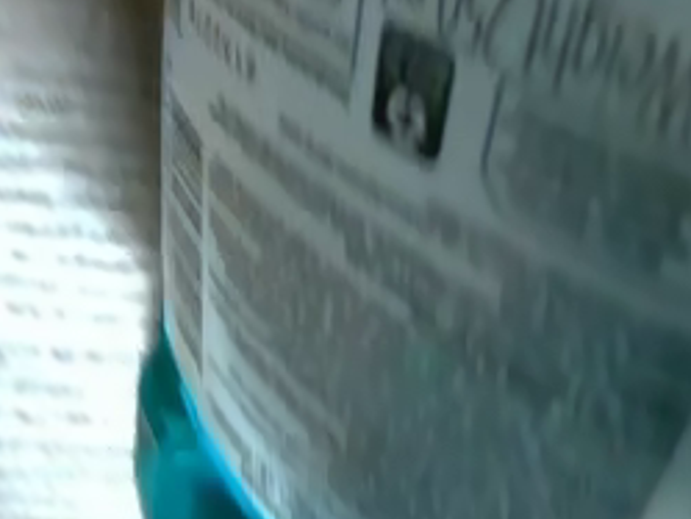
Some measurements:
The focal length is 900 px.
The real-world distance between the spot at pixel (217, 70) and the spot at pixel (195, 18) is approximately 0.2 in.
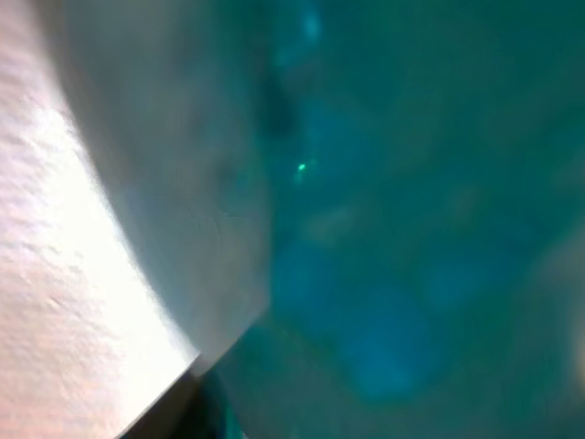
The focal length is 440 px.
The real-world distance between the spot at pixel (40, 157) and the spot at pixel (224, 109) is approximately 1.4 in.
